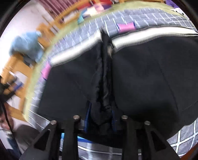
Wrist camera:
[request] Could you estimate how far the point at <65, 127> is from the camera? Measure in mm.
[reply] Approximately 61 mm.
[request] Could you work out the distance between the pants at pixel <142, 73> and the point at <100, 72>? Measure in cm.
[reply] Roughly 7.4 cm.
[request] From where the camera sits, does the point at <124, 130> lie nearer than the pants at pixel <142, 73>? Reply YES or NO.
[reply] YES.
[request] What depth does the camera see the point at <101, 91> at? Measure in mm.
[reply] Estimated at 123 mm.
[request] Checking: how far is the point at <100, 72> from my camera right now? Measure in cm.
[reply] It's about 13.3 cm away.
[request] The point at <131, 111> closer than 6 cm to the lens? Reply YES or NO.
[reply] NO.
